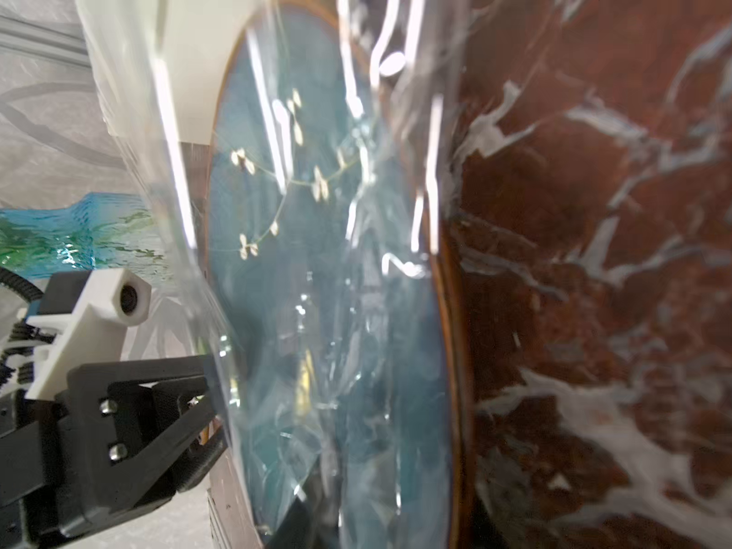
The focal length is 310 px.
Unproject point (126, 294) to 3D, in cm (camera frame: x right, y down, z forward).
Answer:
(-16.3, 1.3, 22.0)

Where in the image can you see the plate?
[287,285]

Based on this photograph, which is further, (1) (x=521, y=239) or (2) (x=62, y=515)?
(2) (x=62, y=515)

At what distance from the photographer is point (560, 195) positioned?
62 millimetres

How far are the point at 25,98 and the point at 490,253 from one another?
745 mm

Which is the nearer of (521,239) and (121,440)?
(521,239)

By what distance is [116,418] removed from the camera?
0.157 m

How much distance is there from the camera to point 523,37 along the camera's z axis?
0.065 meters

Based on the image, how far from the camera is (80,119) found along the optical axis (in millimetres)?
540

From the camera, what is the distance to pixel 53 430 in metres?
0.150

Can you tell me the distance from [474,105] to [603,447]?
0.077 m

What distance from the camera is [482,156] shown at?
0.248ft

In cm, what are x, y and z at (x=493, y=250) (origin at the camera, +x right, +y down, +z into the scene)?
(3.2, -0.6, 7.5)

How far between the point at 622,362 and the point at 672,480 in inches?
0.76

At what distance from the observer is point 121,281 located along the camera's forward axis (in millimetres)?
214

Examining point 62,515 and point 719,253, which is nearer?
point 719,253

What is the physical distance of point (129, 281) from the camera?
22.3 centimetres

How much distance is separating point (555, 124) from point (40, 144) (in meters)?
0.725
